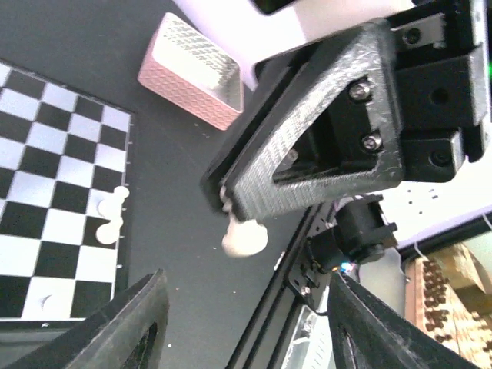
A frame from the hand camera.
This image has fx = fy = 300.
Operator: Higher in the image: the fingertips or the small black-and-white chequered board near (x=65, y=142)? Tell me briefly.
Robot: In the image, the small black-and-white chequered board near (x=65, y=142) appears higher than the fingertips.
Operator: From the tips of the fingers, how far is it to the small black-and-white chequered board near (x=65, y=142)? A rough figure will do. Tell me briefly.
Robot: 30 cm, roughly.
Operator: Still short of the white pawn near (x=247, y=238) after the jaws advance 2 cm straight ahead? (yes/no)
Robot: No.
